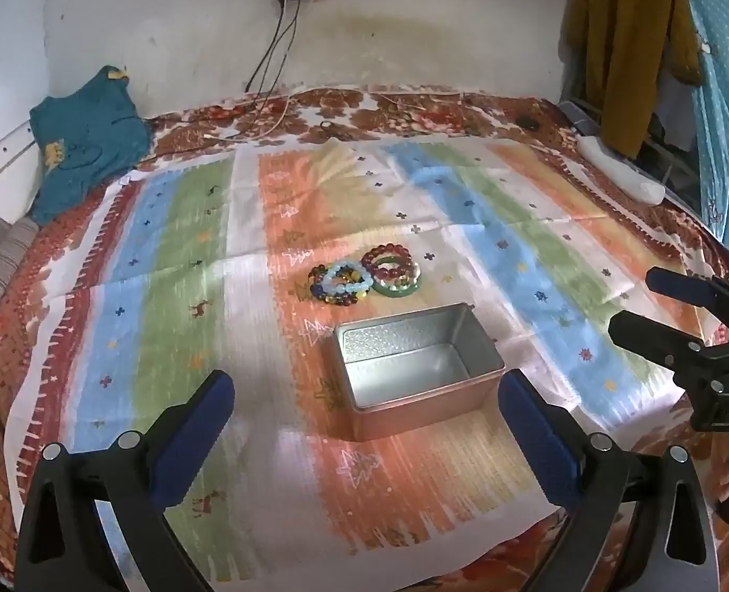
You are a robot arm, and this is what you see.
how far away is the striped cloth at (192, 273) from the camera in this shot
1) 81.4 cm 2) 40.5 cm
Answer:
2
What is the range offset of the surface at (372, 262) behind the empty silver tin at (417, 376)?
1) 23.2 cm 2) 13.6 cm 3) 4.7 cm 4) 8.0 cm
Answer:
2
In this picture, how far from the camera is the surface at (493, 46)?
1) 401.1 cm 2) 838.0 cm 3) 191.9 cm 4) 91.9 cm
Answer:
4
